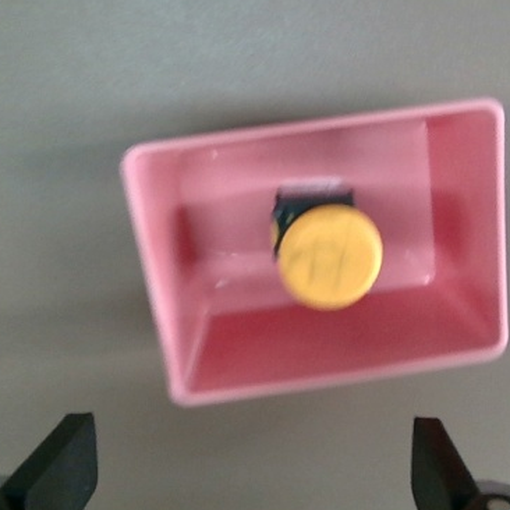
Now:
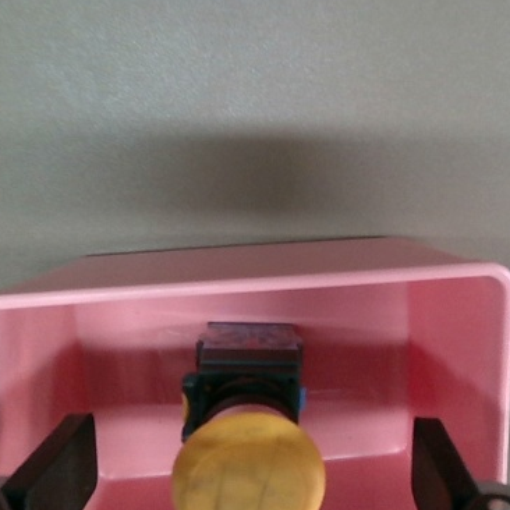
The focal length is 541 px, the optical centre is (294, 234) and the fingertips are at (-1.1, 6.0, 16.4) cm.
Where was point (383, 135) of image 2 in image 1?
[403, 30]
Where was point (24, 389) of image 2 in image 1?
[169, 224]
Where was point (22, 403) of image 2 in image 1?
[169, 234]
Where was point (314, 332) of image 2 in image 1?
[360, 189]
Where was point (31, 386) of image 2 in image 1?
[172, 224]
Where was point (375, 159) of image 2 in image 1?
[398, 48]
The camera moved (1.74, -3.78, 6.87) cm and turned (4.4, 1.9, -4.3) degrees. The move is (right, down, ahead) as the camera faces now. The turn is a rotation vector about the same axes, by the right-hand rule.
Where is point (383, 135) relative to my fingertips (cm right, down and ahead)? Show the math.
In image 1: (403, 30)
Lens distortion: small
With the camera's turn undone = (403, 30) rotated by (-4.4, -1.9, 4.3) degrees = (395, 85)
Parallax in y = 85 - 135 = -50 px
Pixels from centre = 85 - 234 = -149 px
Depth = (focal length * move down - pixels from centre * move ahead) / parallax = (541 * (-3.78) - (-149) * 6.87) / (-50) = (-2044.98 - (-1023.63)) / (-50) = -1021.35 / (-50) = 20.4 cm
Right of the camera = (x - centre x) * depth / focal length = (383 - 294) * 20.4 / 541 = 3.4 cm
Down from the camera = (y - centre y) * depth / focal length = (135 - 234) * 20.4 / 541 = -3.7 cm
From the fingertips = (right, down, depth) - fingertips = (3.4, -3.7, 20.4) - (-1.1, 6.0, 16.4) = (4.5, -9.7, 4.0) cm
Would closing now pinch that exact spot? no
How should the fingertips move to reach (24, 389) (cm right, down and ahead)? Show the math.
In image 1: (169, 224)
Lens distortion: small
With the camera's turn undone = (169, 224) rotated by (-4.4, -1.9, 4.3) degrees = (149, 256)
Parallax in y = 256 - 389 = -133 px
Pixels from centre = 256 - 234 = 22 px
Depth = (focal length * move down - pixels from centre * move ahead) / parallax = (541 * (-3.78) - 22 * 6.87) / (-133) = (-2044.98 - 151.14) / (-133) = -2196.12 / (-133) = 16.5 cm
Right of the camera = (x - centre x) * depth / focal length = (24 - 294) * 16.5 / 541 = -8.2 cm
Down from the camera = (y - centre y) * depth / focal length = (389 - 234) * 16.5 / 541 = 4.7 cm
From the fingertips = (right, down, depth) - fingertips = (-8.2, 4.7, 16.5) - (-1.1, 6.0, 16.4) = (-7.1, -1.3, 0.1) cm
Would closing now pinch that exact spot? no
